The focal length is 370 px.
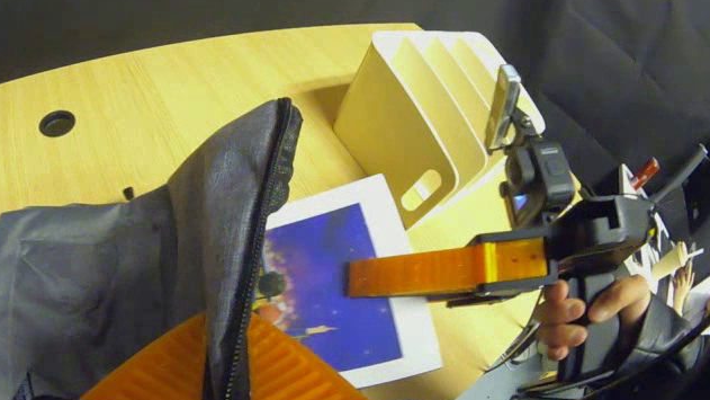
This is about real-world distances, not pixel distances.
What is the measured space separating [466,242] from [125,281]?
0.51 metres

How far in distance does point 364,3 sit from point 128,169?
27.70 inches

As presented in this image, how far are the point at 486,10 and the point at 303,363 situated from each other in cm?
106.4

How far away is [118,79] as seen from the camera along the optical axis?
0.46 m

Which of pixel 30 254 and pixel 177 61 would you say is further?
pixel 177 61

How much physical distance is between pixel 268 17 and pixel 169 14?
22.8cm

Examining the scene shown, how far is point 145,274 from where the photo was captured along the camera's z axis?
0.31 m

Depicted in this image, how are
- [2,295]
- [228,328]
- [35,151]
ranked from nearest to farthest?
[228,328] → [2,295] → [35,151]

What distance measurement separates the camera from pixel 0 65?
31.1 centimetres

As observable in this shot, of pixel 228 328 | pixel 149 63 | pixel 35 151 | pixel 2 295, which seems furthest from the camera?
pixel 149 63

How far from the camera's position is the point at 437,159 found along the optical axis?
0.45 m

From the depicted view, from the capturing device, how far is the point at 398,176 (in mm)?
522

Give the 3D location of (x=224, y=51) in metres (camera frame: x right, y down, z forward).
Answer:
(-0.233, -0.325, 0.601)

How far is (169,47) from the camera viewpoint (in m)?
0.55

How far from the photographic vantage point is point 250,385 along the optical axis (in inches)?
3.49

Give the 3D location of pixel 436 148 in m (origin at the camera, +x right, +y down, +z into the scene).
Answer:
(0.106, -0.070, 0.447)

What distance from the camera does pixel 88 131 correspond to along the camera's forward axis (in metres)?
0.39

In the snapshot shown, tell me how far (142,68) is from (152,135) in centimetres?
17.8

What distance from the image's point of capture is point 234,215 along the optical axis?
12.6 cm

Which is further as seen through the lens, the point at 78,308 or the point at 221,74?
the point at 221,74

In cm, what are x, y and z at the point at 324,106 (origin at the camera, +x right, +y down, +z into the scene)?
(-4.8, -18.7, 62.4)

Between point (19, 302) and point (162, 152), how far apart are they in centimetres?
29.5

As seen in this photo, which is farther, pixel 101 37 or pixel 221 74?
pixel 221 74
